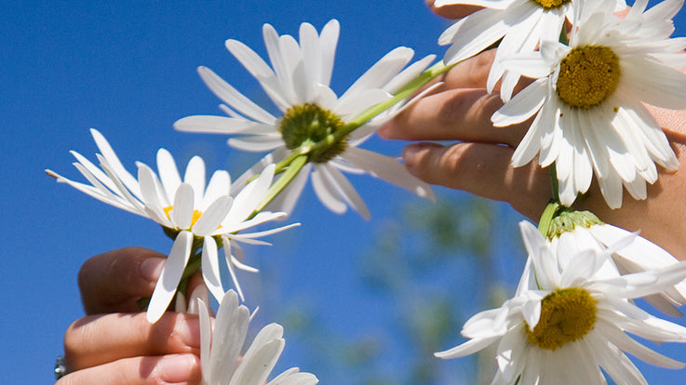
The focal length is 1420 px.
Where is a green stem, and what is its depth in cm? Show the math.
Pixel: (343, 131)
Endpoints: (251, 217), (454, 64)
Apparent size = sqrt((454 - 251)^2 + (217 - 64)^2) = 254 px
True size ≈ 7.0 cm
Distance = focal length * true size / apparent size = 1420 * 7.0 / 254 = 39.1 cm
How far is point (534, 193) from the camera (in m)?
0.380
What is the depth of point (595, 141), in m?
0.352
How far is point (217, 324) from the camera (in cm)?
35.0
